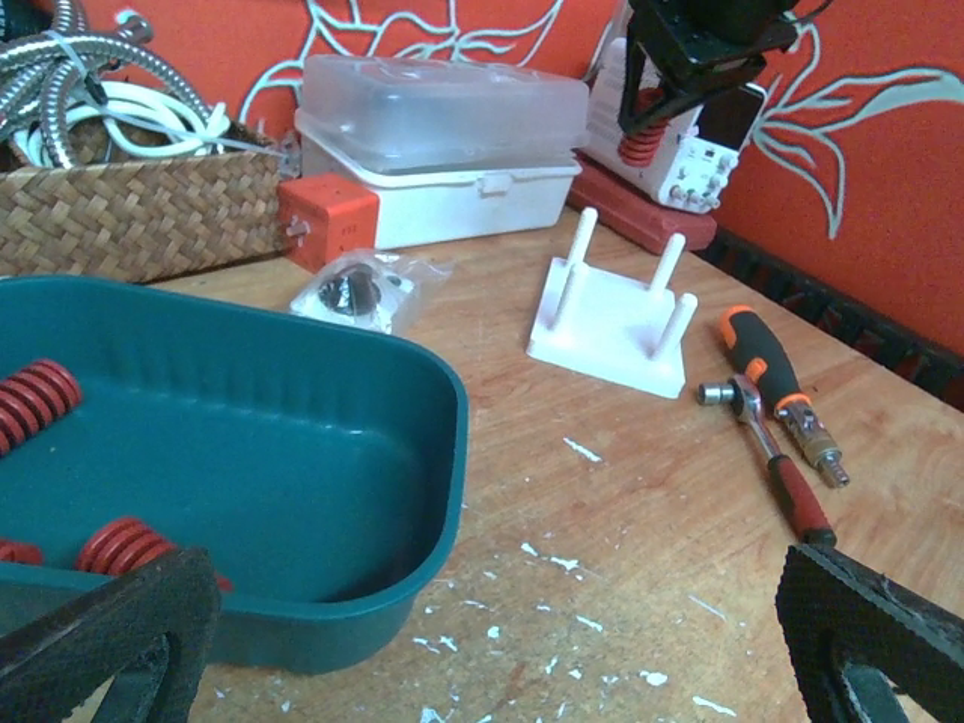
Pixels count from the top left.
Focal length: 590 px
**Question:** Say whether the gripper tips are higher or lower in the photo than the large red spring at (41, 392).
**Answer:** Lower

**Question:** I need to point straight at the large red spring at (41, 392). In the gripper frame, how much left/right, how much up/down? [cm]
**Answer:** 22.0 to the left, 5.9 down

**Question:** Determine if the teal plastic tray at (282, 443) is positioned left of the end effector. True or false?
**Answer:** True

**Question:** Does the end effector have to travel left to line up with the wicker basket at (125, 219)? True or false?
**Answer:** True

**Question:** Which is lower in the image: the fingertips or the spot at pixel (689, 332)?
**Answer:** The fingertips

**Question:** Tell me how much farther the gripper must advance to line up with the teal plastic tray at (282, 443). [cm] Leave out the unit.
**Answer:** 19.6

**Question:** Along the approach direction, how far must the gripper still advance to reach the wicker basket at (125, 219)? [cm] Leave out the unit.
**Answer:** 29.7

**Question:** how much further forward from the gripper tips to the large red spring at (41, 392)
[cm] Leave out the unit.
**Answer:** 17.3

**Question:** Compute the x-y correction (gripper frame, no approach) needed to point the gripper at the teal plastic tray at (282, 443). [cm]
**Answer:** 11.7 to the left, 10.2 down

